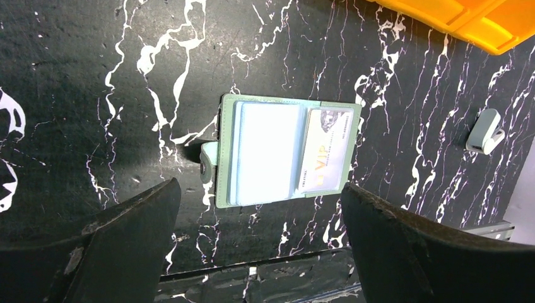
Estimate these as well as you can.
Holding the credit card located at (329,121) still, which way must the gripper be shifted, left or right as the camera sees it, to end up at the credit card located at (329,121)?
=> right
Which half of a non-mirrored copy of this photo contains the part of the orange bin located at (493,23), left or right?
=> right
